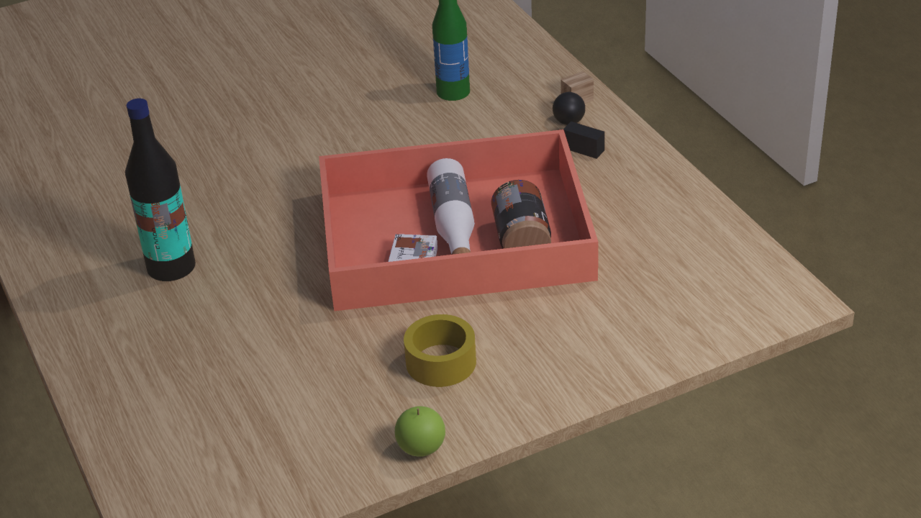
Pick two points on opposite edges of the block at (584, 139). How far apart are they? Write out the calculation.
Real size ≈ 6.9 cm
Opposite edges: (565, 134), (604, 146)
Size in pixels = √((604 − 565)² + (146 − 134)²) = 41 px
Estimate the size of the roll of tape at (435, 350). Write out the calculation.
Real size ≈ 9.9 cm
Opposite edges: (405, 352), (475, 348)
Size in pixels = √((475 − 405)² + (352 − 348)²) = 70 px
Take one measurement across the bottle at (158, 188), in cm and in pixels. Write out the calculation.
Real size ≈ 7.4 cm
Opposite edges: (130, 194), (179, 184)
Size in pixels = √((179 − 130)² + (194 − 184)²) = 50 px
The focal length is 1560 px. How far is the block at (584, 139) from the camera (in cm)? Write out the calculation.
Depth = focal length × real size / size in pixels = 1560 × 6.9 / 41 = 262.5 cm
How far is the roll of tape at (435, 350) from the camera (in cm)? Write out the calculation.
Depth = focal length × real size / size in pixels = 1560 × 9.9 / 70 = 220.6 cm
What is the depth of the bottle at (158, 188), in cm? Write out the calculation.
Depth = focal length × real size / size in pixels = 1560 × 7.4 / 50 = 230.9 cm
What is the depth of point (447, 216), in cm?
240.4
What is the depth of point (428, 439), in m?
2.050
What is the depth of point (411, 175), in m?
2.550
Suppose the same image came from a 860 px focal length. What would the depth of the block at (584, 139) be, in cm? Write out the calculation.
Depth = focal length × real size / size in pixels = 860 × 6.9 / 41 = 144.7 cm
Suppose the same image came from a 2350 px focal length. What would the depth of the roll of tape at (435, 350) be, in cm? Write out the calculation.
Depth = focal length × real size / size in pixels = 2350 × 9.9 / 70 = 332.4 cm
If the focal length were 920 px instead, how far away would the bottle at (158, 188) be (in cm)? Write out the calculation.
Depth = focal length × real size / size in pixels = 920 × 7.4 / 50 = 136.2 cm
